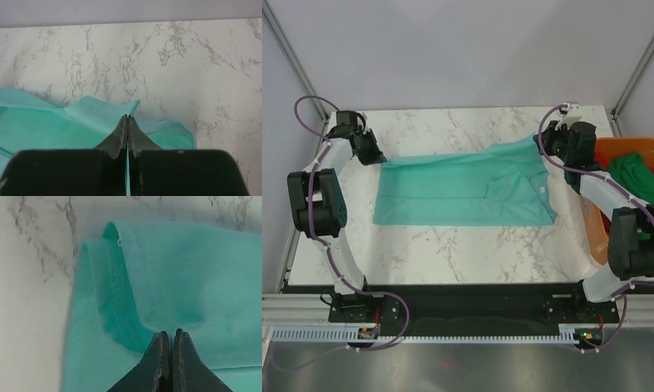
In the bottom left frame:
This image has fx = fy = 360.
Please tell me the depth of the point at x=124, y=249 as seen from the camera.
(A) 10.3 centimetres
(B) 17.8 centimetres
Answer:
(B)
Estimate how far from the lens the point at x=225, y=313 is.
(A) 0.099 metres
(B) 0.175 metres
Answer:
(B)
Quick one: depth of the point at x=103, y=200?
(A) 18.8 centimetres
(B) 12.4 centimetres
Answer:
(A)
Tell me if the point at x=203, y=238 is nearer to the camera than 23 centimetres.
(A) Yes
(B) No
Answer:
(A)
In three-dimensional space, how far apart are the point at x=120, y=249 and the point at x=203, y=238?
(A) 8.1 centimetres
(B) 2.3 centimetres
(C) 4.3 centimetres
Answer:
(C)
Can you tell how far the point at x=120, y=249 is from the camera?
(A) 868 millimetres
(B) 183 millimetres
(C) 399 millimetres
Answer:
(B)
